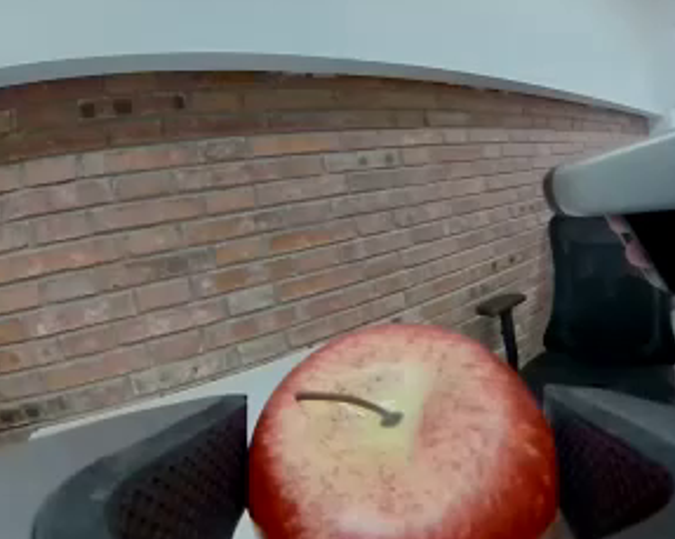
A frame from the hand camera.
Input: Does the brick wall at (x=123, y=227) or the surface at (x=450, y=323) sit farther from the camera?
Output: The surface at (x=450, y=323)
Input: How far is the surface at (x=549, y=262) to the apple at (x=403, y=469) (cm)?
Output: 151.6 centimeters
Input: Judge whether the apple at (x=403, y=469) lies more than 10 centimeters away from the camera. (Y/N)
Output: N
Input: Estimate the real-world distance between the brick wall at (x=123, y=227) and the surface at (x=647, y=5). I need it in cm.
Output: 355.3 centimeters
